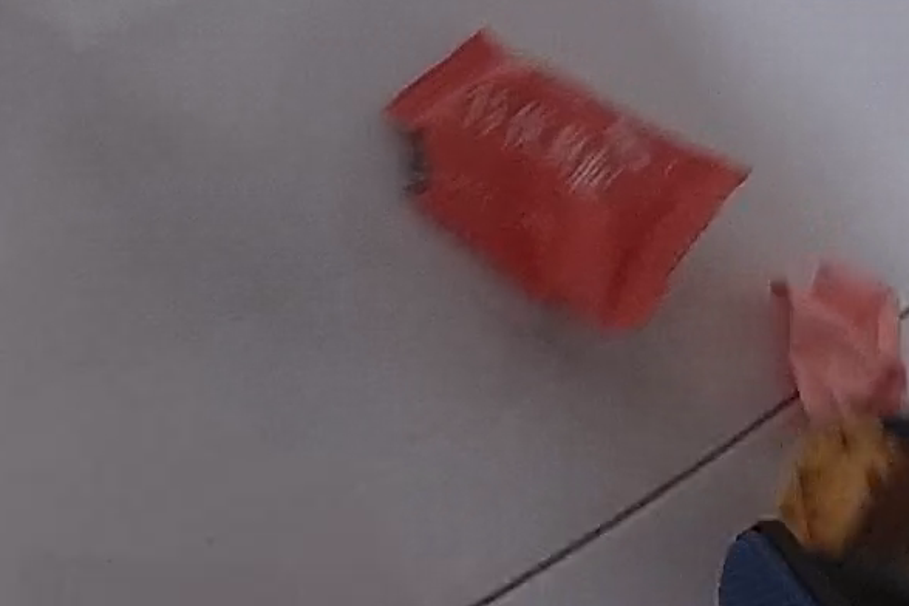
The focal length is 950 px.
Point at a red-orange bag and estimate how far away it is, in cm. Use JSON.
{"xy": [571, 197], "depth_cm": 18.7}
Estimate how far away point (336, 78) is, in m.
0.210
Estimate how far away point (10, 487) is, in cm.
16.5
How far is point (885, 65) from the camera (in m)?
0.259
